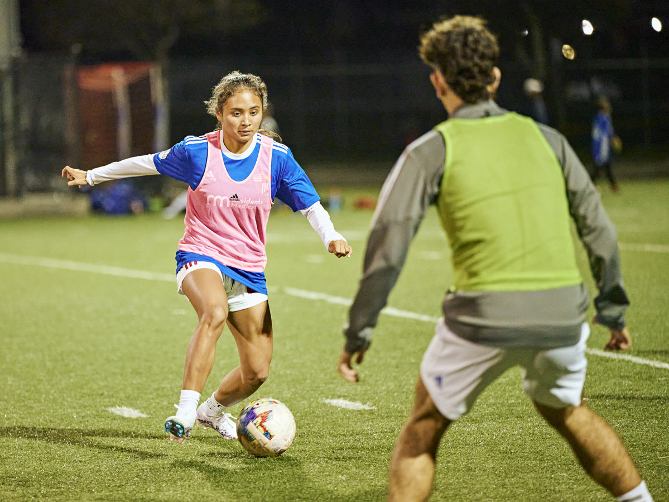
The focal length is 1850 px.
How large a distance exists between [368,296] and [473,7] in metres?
66.8

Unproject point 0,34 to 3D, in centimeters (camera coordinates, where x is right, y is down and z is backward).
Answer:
(-808, -524, -4475)

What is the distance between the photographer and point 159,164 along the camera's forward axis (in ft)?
33.7

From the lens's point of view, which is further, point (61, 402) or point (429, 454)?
point (61, 402)

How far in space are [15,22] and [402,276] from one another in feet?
82.3

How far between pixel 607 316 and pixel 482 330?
622mm

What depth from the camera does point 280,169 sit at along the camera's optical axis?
10.3 m

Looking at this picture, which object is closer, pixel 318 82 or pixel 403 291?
pixel 403 291

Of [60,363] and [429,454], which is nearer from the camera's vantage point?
[429,454]

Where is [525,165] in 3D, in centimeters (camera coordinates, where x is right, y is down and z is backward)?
(66, -30, -639)

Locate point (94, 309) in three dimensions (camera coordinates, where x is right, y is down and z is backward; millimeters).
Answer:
(-2604, 630, -20079)

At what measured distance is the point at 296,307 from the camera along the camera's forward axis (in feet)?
64.1

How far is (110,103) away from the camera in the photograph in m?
46.7

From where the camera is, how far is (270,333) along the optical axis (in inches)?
399

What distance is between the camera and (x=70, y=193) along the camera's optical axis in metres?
45.4

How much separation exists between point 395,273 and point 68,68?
37893 mm

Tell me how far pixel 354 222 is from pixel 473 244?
30587 millimetres

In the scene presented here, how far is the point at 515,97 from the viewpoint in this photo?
228 ft

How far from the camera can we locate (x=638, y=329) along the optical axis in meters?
16.0

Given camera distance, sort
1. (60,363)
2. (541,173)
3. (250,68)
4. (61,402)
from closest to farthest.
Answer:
1. (541,173)
2. (61,402)
3. (60,363)
4. (250,68)

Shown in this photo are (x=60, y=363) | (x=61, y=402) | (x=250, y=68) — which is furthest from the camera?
(x=250, y=68)

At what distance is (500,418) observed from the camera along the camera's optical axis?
36.2 ft

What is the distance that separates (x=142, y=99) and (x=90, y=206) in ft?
10.9
